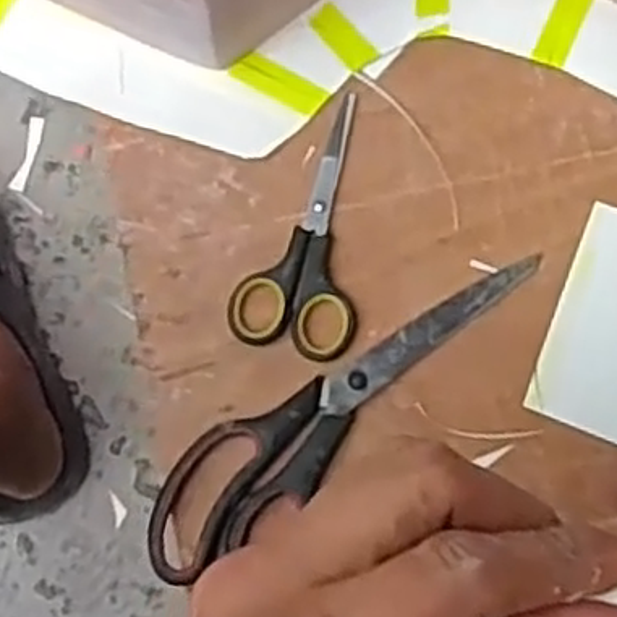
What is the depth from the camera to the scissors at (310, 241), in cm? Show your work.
Edge pixels: (342, 98), (340, 355)
Physical span across the line of sight: about 13.2 cm
Span in pixels = sqrt((342 - 340)^2 + (355 - 98)^2) = 257 px
Focal length: about 1070 px
Depth = focal length * physical span / span in pixels = 1070 * 13.2 / 257 = 55.0 cm
